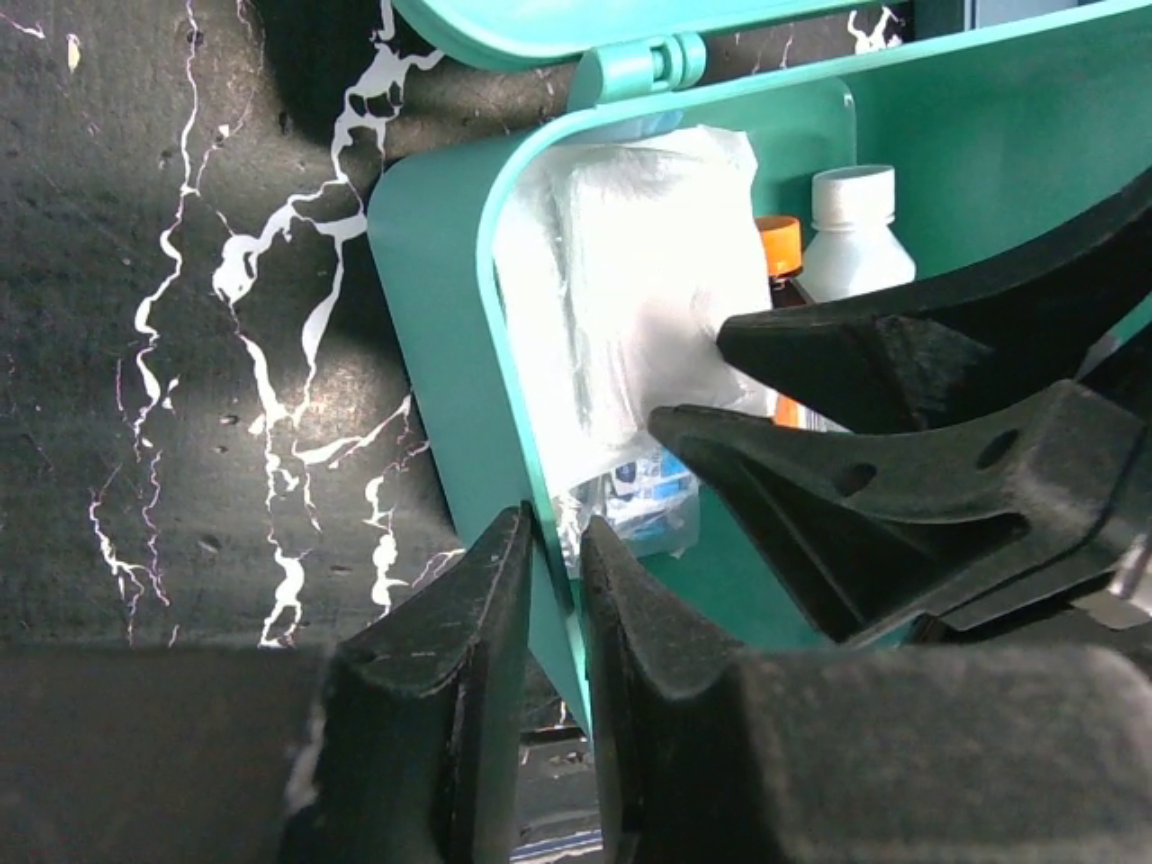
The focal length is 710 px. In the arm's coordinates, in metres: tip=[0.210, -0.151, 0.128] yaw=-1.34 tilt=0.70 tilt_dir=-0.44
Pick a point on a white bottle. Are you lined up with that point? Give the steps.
White bottle: pixel (854, 256)
Going straight down, the gripper lands at: (491, 468)
Offset right in the picture ≈ 0.160 m
Offset up in the picture ≈ 0.044 m
Picture right, in the arm's axes = (cos(yaw), sin(yaw)) = (cos(-1.34), sin(-1.34)) = (0.229, -0.973)
Picture up, in the arm's axes = (-sin(yaw), cos(yaw)) = (0.973, 0.229)
Move = offset right * picture right + offset up * picture up = 0.160 * (0.229, -0.973) + 0.044 * (0.973, 0.229) = (0.079, -0.146) m
Goal = tip + move = (0.210, -0.151) + (0.079, -0.146) = (0.289, -0.297) m
Distance to move = sqrt(0.079^2 + (-0.146)^2) = 0.166 m
Lined up (within 0.02 m)? 0.166 >= 0.02, so no
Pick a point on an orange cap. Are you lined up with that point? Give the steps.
Orange cap: pixel (778, 229)
Going straight down, the gripper lands at: (491, 468)
Offset right in the picture ≈ 0.122 m
Offset up in the picture ≈ 0.053 m
Picture right, in the arm's axes = (cos(yaw), sin(yaw)) = (cos(-1.34), sin(-1.34)) = (0.229, -0.973)
Picture up, in the arm's axes = (-sin(yaw), cos(yaw)) = (0.973, 0.229)
Move = offset right * picture right + offset up * picture up = 0.122 * (0.229, -0.973) + 0.053 * (0.973, 0.229) = (0.080, -0.107) m
Goal = tip + move = (0.210, -0.151) + (0.080, -0.107) = (0.290, -0.258) m
Distance to move = sqrt(0.080^2 + (-0.107)^2) = 0.134 m
Lined up (within 0.02 m)? 0.134 >= 0.02, so no
